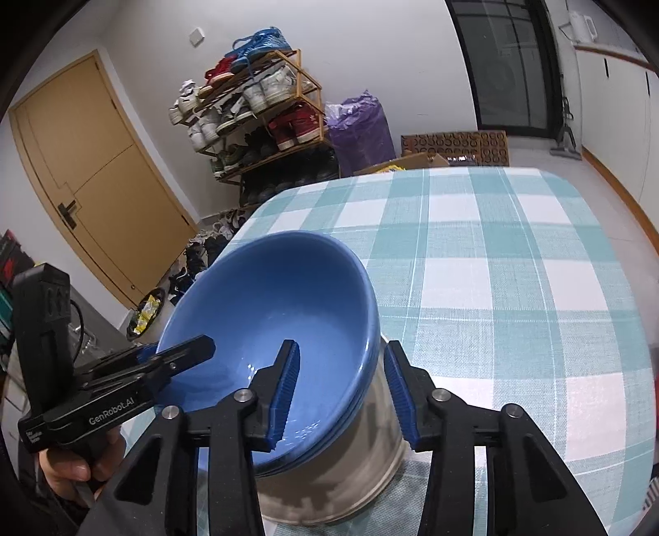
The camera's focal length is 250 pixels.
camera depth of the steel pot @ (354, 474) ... 5.9 in
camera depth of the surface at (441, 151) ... 36.7 in
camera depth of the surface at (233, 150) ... 41.7 in
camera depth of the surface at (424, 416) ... 2.7 in
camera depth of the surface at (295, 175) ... 44.5 in
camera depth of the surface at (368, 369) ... 4.1 in
